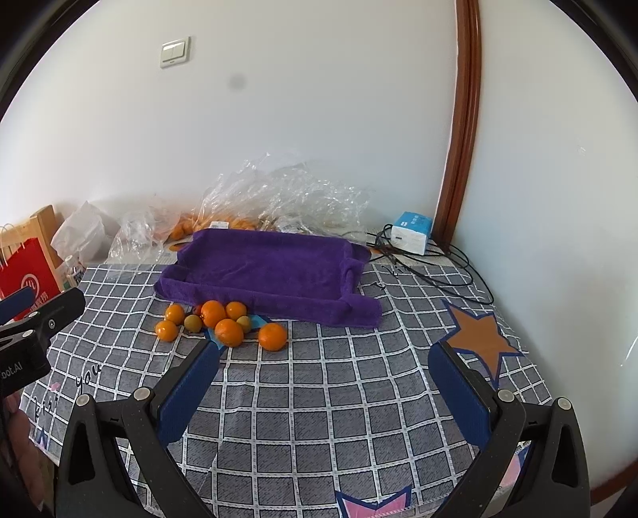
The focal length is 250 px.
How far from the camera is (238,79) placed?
44.8 centimetres

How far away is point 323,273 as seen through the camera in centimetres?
46.7

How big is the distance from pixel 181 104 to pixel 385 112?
545 millimetres

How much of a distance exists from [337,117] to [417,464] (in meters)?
0.697

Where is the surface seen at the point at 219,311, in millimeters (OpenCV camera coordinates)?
(-151, 58, 329)

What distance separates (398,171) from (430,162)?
0.356 ft

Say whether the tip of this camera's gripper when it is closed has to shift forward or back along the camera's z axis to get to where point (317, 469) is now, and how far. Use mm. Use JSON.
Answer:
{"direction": "forward", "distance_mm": 62}

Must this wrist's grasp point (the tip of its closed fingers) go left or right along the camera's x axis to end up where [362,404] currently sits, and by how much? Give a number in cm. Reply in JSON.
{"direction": "right", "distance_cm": 4.4}

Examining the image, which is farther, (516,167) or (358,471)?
(516,167)

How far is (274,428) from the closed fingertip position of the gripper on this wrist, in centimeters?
17.5

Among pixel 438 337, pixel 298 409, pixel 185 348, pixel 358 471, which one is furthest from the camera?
pixel 438 337

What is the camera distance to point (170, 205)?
1.983 ft

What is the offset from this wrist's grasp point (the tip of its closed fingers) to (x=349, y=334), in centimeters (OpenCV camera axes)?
(3.6, 5.7, 22.2)

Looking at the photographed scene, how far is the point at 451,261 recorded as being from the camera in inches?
22.83

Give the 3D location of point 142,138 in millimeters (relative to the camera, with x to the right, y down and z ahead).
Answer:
(-515, -379, 480)

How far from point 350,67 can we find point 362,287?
54.6 centimetres

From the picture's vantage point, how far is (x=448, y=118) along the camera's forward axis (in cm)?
54.4

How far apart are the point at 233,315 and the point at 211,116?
0.514m

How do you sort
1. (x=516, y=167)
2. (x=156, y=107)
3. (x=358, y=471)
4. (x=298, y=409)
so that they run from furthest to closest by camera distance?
(x=156, y=107) → (x=516, y=167) → (x=298, y=409) → (x=358, y=471)

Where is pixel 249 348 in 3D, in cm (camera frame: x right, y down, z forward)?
(-10.4, 10.7, 31.9)

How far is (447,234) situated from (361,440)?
655 mm

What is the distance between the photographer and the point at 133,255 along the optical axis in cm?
43.8

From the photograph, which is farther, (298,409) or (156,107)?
(156,107)

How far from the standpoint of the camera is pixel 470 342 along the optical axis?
33.7cm

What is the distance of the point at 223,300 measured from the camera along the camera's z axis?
1.189ft

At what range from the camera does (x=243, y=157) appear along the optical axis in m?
0.568

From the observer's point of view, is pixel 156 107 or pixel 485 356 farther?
pixel 156 107
